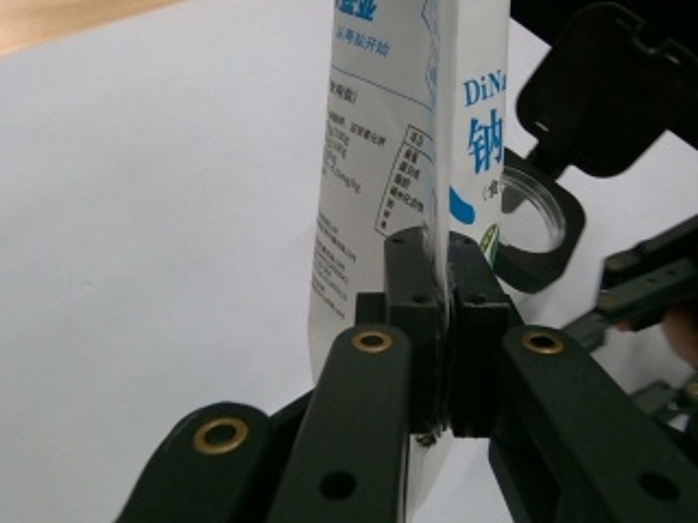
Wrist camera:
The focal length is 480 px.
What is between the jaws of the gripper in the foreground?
A white packet with printing on it is between the gripper's jaws.
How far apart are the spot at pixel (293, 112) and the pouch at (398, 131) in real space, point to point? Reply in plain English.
The spot at pixel (293, 112) and the pouch at (398, 131) are 0.259 m apart.
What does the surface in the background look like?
It is a plain, smooth white surface, with a wood-coloured area at the top left corner.
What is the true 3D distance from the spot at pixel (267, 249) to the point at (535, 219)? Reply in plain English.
Straight-line distance, the spot at pixel (267, 249) to the point at (535, 219): 0.156 m.
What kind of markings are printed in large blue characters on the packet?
Chinese writing
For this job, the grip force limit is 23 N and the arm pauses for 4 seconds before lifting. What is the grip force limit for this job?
The grip force limit is 23 N.
